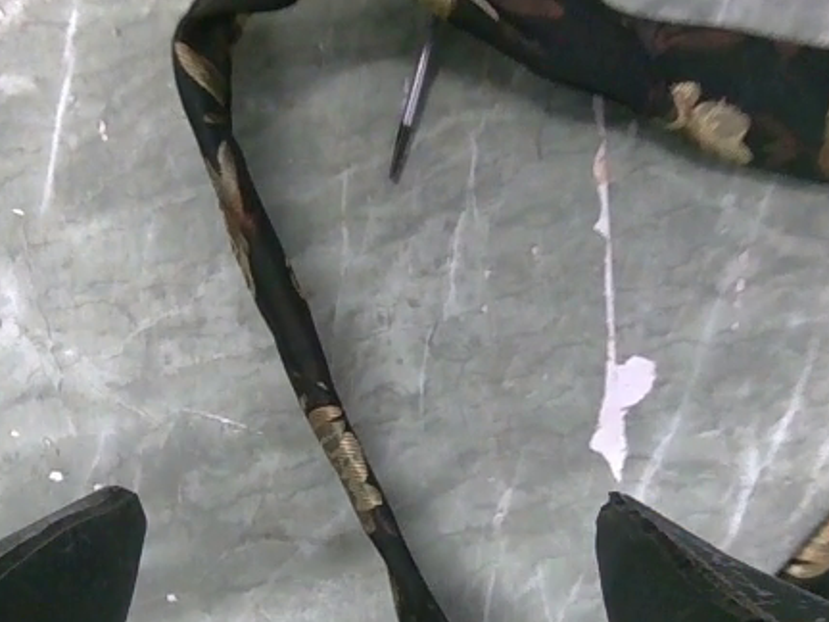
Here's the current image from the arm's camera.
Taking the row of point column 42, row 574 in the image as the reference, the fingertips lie above it.
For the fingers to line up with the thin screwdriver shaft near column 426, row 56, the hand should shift 1.2 centimeters right.
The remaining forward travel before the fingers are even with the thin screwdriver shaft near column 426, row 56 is 11.6 centimeters.
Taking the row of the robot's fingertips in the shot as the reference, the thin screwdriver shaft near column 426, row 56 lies above it.
